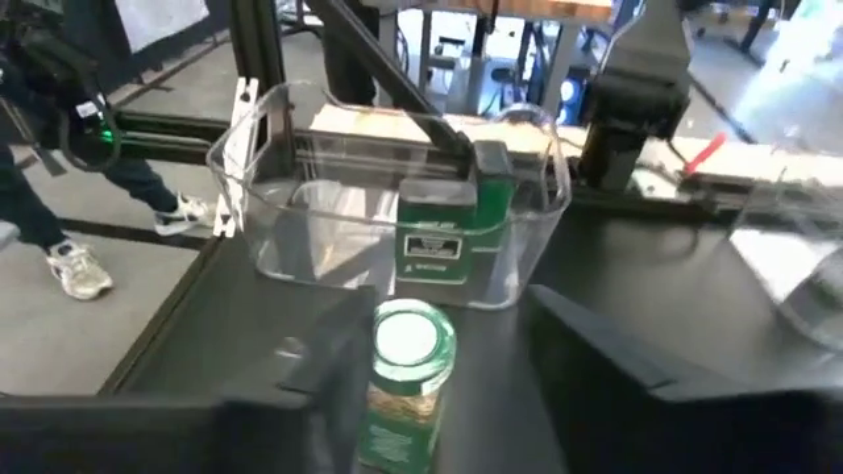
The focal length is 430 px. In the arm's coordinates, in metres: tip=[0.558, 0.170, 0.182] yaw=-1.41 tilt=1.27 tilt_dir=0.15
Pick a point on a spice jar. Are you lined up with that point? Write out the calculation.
Spice jar: at (414, 329)
Going straight down, the gripper lands: below the image
Gap right in the image ≈ -0.010 m
Gap up in the image ≈ 0.051 m
Image right, in the arm's axes = (cos(yaw), sin(yaw)) = (cos(-1.41), sin(-1.41)) = (0.160, -0.987)
Image up, in the arm's axes = (-sin(yaw), cos(yaw)) = (0.987, 0.160)
Move = gap right · image right + gap up · image up = -0.010 · (0.160, -0.987) + 0.051 · (0.987, 0.160) = (0.049, 0.018) m
Goal = tip + move = (0.558, 0.170) + (0.049, 0.018) = (0.607, 0.188) m
Distance to move = √(0.049² + 0.018²) = 0.052 m
Lined up (within 0.02 m)? 0.052 ≥ 0.02, so no
